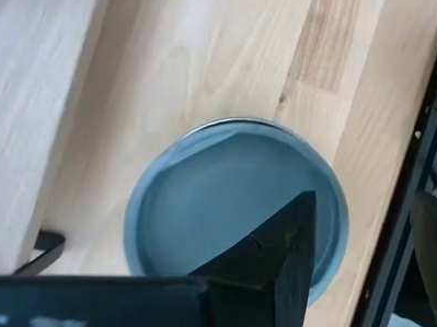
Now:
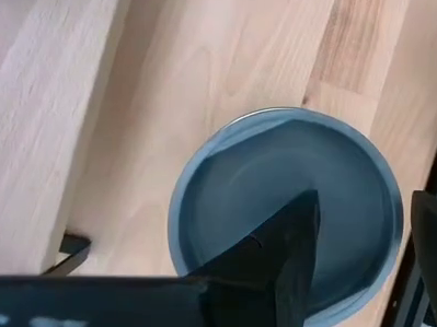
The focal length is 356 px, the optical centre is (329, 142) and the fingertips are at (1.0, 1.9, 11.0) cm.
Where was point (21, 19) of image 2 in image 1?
out of view
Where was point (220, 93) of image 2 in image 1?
[199, 90]
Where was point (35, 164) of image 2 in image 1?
[10, 162]
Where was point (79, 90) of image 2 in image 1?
[56, 85]
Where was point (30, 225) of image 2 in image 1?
[4, 223]
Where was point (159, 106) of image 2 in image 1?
[137, 103]
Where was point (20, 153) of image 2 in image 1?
out of view
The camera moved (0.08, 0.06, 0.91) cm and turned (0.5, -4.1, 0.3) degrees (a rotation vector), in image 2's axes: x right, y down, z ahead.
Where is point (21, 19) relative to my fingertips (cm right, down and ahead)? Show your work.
In image 1: out of view, so can't triangulate
Estimated depth ≈ 15.1 cm
Right of the camera ≈ -13.3 cm
Down from the camera ≈ -5.3 cm
From the fingertips = (right, down, depth) - fingertips = (-13.3, -5.3, 15.1) - (1.0, 1.9, 11.0) = (-14.3, -7.2, 4.1) cm
Between the fingers? no
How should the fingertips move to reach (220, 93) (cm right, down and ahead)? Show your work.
In image 1: (199, 90)
Lens distortion: small
Without the rotation = (199, 90) rotated by (-0.5, 4.1, -0.3) degrees = (227, 95)
Shift in x = 227 - 220 = 7 px, too small to triangulate
Estimated depth ≈ 21.0 cm
Right of the camera = (x - centre x) × depth / focal length = (220 - 329) × 21.0 / 356 = -6.4 cm
Down from the camera = (y - centre y) × depth / focal length = (93 - 142) × 21.0 / 356 = -2.9 cm
From the fingertips = (right, down, depth) - fingertips = (-6.4, -2.9, 21.0) - (1.0, 1.9, 11.0) = (-7.4, -4.8, 10.0) cm
Between the fingers? no
